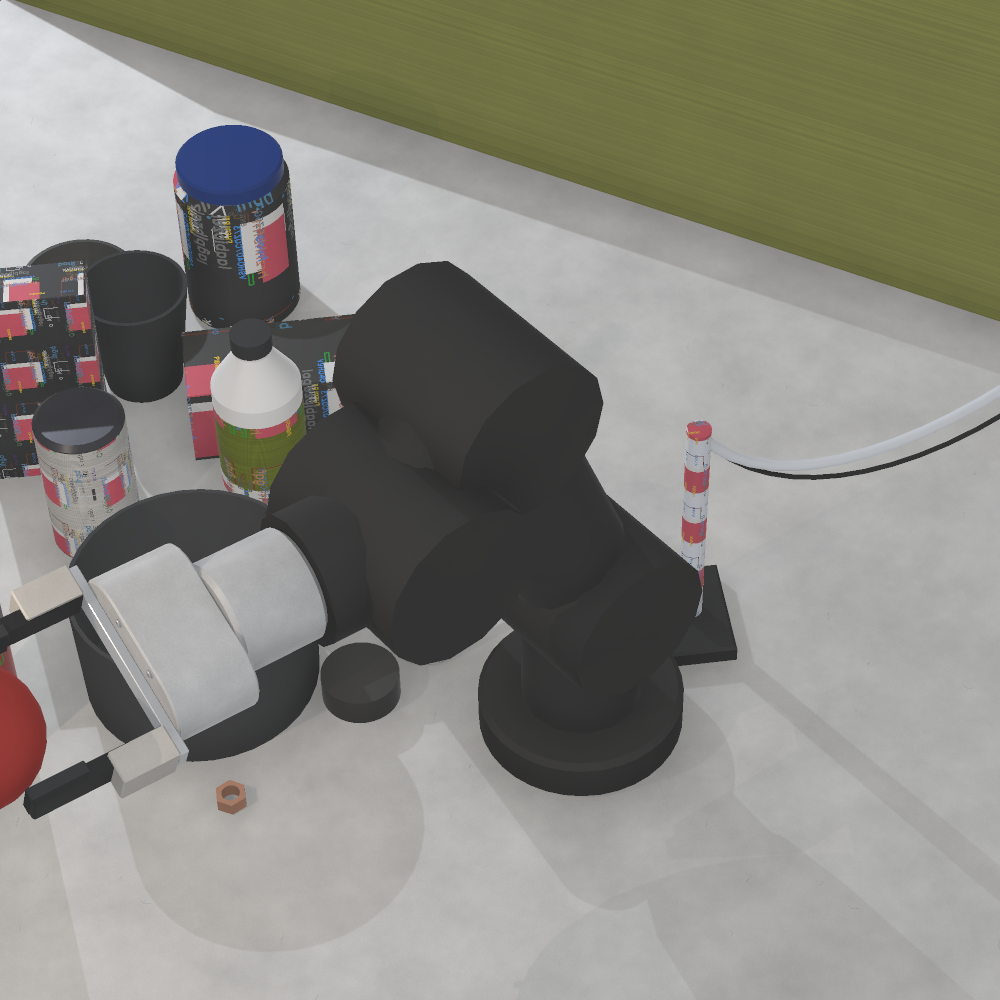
From where the picture was taken, the nut at pixel (231, 790) is about 1.8 m away.
Seen from the camera, the jar at pixel (236, 226) lies at a depth of 2.1 m.
From where the picture was taken, the cap at pixel (360, 682) is about 1.9 m away.
The camera is separated from the bottle at pixel (255, 410) by 1.9 m.
The depth of pixel (144, 422) is 2.1 m.
The distance from the camera to pixel (525, 759) comes out to 1.8 m.
Pixel (256, 709) has a depth from the camera of 1.8 m.
The estimated depth of pixel (357, 704) from the camera is 1.9 m.
